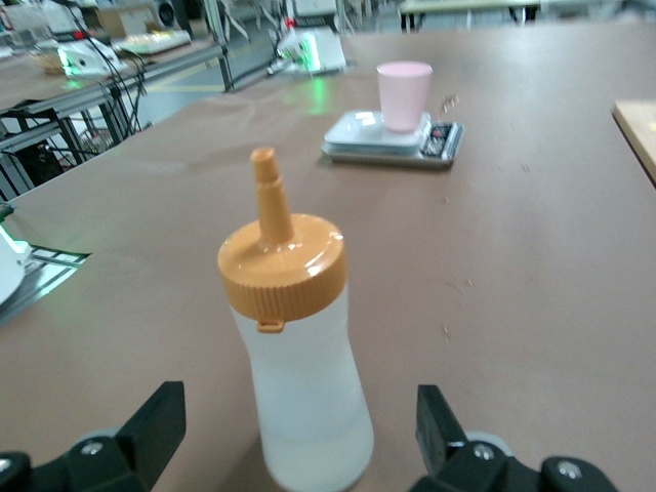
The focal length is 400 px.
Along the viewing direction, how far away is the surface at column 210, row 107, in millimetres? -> About 944 mm.
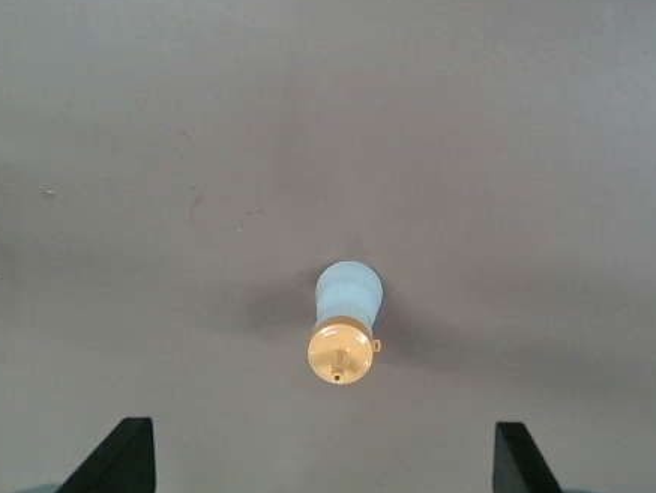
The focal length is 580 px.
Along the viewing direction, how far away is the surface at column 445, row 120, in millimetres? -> About 573 mm.
